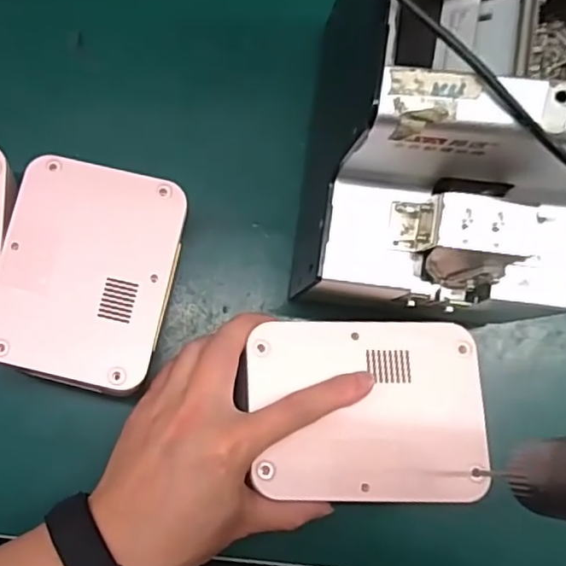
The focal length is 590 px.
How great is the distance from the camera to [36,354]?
11.92 inches

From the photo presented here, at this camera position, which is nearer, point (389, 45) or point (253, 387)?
point (389, 45)

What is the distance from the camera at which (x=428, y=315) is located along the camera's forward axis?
35.2 cm

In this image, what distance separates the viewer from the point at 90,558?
26.5cm

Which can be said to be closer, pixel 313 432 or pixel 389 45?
pixel 389 45

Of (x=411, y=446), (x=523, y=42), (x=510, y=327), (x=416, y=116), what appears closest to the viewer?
(x=416, y=116)

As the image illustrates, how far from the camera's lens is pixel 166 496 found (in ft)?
0.911

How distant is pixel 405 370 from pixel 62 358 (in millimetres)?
191

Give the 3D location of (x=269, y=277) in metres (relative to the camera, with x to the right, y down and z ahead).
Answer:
(-0.013, -0.001, 0.398)

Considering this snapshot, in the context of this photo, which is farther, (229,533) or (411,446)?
(411,446)

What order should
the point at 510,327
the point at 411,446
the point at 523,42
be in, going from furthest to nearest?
the point at 510,327 → the point at 411,446 → the point at 523,42

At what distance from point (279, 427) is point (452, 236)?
122mm

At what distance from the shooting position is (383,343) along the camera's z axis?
0.354 m

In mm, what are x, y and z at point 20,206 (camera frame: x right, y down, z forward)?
(-153, -45, 324)

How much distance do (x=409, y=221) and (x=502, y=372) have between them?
13.8 cm

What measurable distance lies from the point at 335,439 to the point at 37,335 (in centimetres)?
17.4

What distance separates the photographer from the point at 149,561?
0.889 ft

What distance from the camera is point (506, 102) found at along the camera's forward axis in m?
0.275

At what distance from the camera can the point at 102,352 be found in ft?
1.021

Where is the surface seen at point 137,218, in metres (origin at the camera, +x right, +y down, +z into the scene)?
(-0.087, -0.036, 0.338)

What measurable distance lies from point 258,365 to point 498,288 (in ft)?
0.408

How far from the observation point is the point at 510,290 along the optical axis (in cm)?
33.5

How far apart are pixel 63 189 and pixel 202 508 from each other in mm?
196
